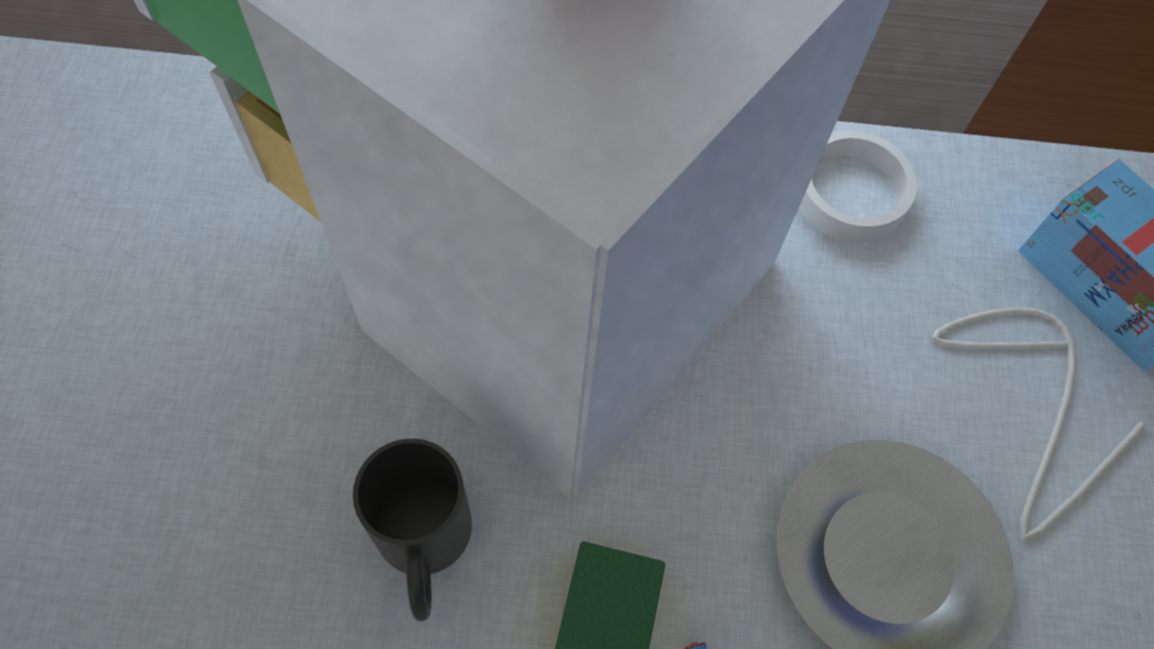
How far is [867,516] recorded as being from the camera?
65.0cm

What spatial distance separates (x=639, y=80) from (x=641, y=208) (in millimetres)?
63

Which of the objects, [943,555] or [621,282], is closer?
[621,282]

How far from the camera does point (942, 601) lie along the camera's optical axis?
2.054 feet

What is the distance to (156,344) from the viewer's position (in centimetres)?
69.2

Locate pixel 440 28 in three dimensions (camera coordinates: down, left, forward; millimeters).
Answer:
(-125, 58, 403)

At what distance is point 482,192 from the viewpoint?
387mm

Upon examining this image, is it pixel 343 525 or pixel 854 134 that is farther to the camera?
pixel 854 134

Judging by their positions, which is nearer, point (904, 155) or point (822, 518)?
point (822, 518)

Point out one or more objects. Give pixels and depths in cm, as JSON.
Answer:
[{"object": "plate", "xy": [893, 551], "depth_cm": 64.0}]

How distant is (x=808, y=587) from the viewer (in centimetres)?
61.9

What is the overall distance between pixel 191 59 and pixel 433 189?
499 millimetres

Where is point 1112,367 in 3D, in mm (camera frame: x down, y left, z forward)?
(32, -399, 712)

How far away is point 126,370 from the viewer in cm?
68.2

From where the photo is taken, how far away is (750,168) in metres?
0.47

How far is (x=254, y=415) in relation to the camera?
0.67 metres

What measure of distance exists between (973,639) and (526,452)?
309 millimetres

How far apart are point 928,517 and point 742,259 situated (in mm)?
223
